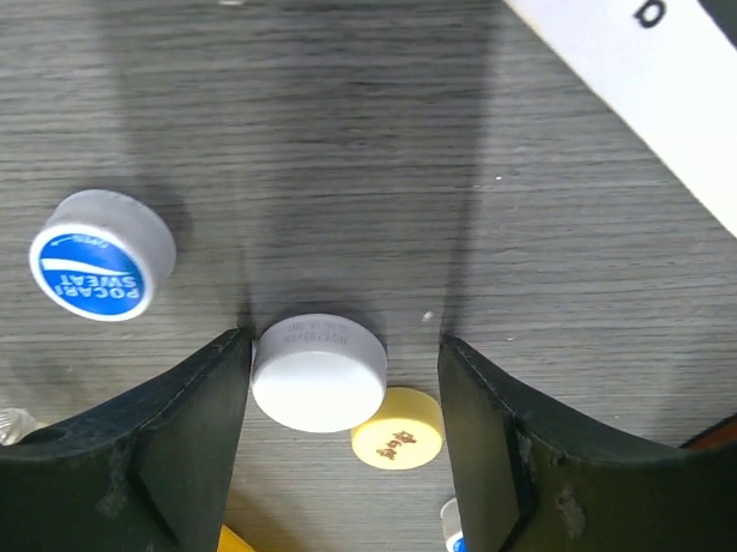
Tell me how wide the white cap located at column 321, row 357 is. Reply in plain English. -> Roughly 3.6cm.
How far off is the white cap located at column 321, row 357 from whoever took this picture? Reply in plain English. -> It's about 13.8cm away.
